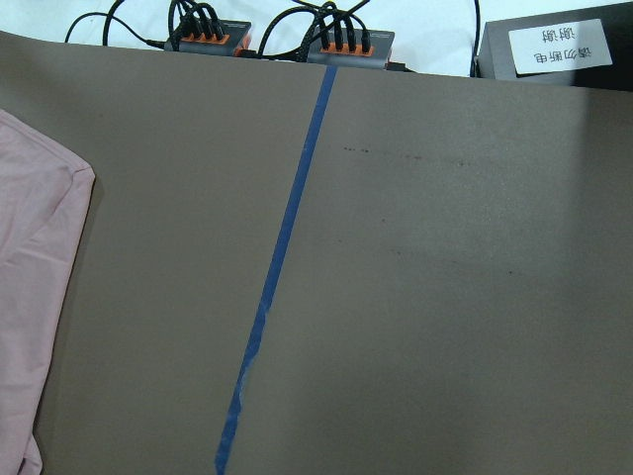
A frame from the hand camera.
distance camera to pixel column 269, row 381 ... 34 centimeters
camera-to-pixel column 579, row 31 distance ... 41 centimeters
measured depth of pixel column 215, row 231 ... 39 centimeters
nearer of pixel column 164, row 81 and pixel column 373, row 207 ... pixel column 373, row 207
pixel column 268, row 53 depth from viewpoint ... 55 centimeters
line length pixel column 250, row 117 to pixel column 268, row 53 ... 17 centimeters
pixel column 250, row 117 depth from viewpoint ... 41 centimeters
